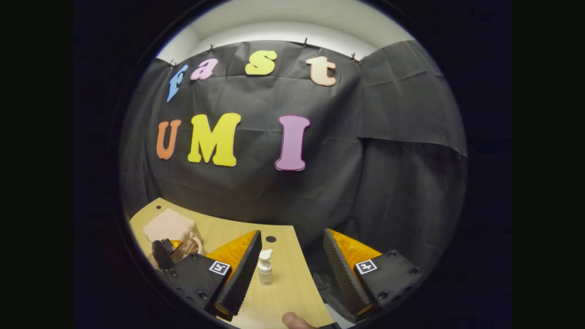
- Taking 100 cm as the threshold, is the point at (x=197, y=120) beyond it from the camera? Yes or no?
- No.
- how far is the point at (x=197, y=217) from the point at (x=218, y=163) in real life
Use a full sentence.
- The 3D distance between the point at (x=218, y=163) and the point at (x=197, y=217) comes to 40.4 cm.
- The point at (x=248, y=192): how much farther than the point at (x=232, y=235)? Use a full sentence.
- Seen from the camera, the point at (x=248, y=192) lies further off than the point at (x=232, y=235) by about 10.9 cm.
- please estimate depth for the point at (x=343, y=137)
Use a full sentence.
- From the viewpoint of this photo, the point at (x=343, y=137) is 81.4 cm away.
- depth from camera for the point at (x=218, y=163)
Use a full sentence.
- The point at (x=218, y=163) appears at a camera distance of 74.2 cm.
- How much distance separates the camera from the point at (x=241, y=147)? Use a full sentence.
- The image puts the point at (x=241, y=147) at a depth of 74.2 cm.
